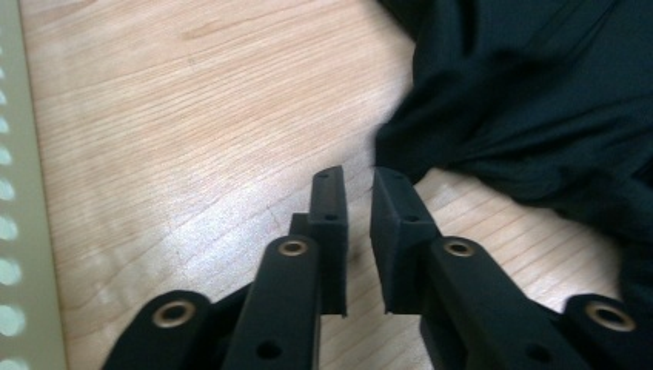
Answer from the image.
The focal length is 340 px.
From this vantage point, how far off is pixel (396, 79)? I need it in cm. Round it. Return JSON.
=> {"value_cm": 15}
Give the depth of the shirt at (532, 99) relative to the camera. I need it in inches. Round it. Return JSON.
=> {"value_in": 5}
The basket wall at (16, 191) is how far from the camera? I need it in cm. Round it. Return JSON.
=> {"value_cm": 12}
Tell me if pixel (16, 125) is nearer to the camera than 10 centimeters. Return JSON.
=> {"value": false}
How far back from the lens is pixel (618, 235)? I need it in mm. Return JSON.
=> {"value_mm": 117}
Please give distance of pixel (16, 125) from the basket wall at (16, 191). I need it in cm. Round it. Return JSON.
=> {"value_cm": 3}
